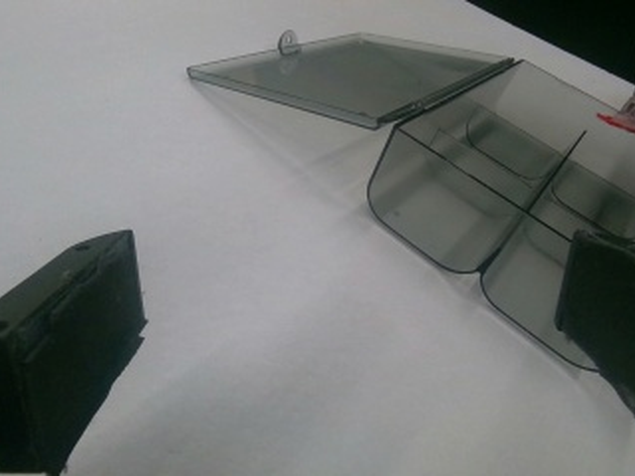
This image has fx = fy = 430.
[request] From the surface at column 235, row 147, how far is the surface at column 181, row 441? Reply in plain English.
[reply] Estimated: 13.9 cm.
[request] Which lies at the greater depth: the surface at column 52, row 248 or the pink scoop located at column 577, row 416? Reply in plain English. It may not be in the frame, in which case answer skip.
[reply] skip
